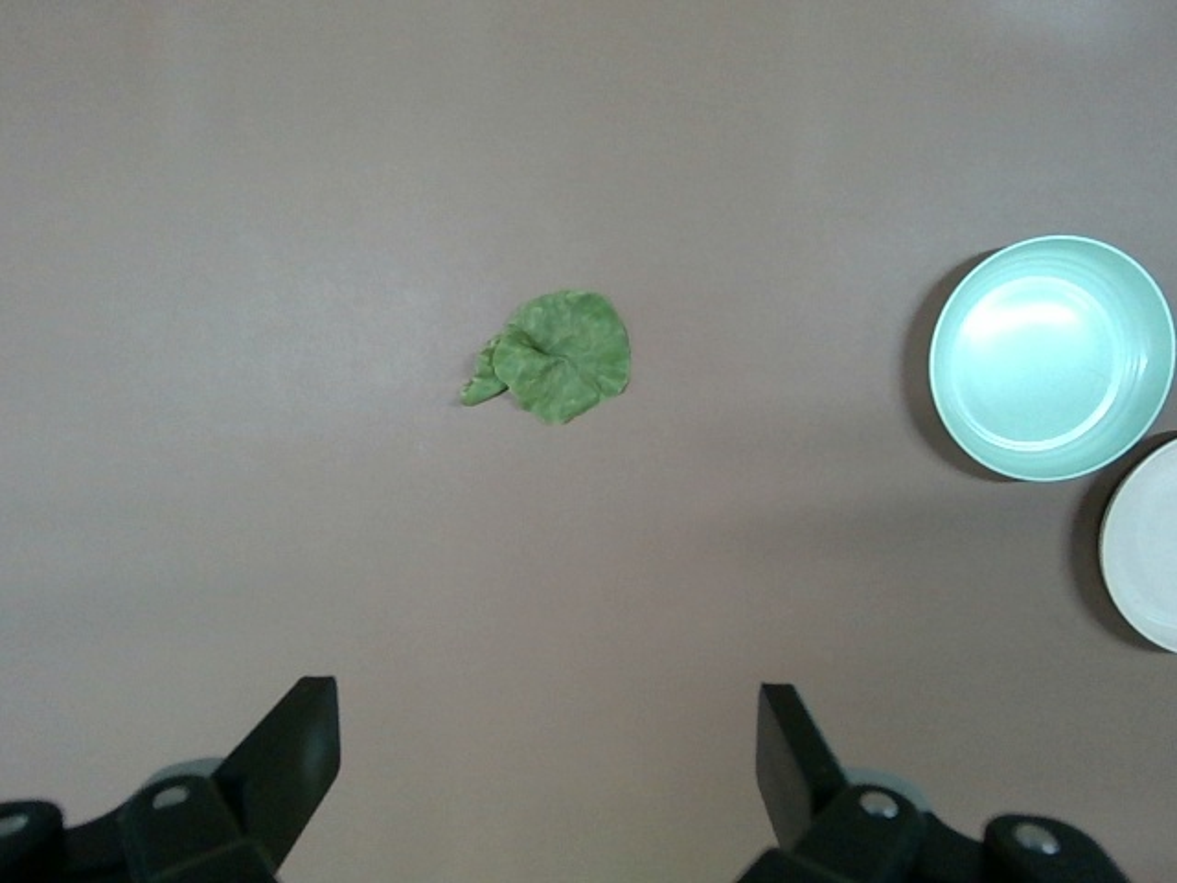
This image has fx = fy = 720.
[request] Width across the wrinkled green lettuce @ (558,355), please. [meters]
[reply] Approximately 0.117 m.
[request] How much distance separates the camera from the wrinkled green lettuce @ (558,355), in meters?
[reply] Approximately 0.599 m.
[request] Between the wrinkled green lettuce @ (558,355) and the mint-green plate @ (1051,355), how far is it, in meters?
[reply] Approximately 0.414 m.
